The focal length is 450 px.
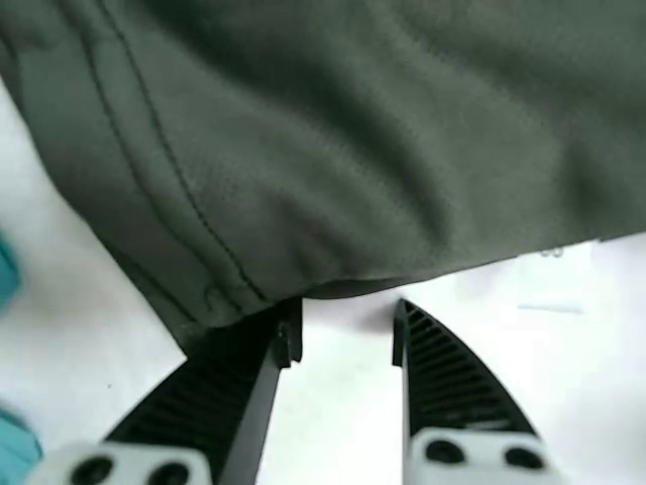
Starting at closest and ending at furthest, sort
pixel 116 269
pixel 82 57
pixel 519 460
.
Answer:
pixel 519 460 < pixel 82 57 < pixel 116 269

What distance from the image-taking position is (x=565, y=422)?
139 millimetres

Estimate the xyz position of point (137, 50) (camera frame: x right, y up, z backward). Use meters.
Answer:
(-0.037, 0.039, -0.092)

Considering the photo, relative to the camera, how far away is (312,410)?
135 millimetres

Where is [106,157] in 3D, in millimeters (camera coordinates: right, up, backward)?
(-46, 18, -97)

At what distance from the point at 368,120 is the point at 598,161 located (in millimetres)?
52

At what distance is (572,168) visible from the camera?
0.337 ft

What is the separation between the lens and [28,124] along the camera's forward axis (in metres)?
0.10

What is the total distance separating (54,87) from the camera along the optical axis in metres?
0.09

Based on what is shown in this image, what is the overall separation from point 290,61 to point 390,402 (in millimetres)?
98

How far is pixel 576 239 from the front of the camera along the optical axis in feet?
0.36

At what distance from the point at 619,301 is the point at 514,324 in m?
0.03

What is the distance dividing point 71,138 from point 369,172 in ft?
0.21

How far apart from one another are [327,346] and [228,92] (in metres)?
0.07

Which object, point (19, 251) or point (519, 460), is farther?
point (19, 251)

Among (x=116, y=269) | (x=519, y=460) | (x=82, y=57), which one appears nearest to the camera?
(x=519, y=460)

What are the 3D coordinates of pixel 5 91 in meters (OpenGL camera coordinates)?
(-0.067, 0.032, -0.095)

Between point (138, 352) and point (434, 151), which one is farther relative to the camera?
point (138, 352)

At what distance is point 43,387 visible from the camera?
0.423 ft

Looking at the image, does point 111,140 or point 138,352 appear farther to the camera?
point 138,352

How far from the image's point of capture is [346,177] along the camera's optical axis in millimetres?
100

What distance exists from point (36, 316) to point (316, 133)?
8.7 centimetres

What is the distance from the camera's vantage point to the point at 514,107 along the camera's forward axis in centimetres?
9.8
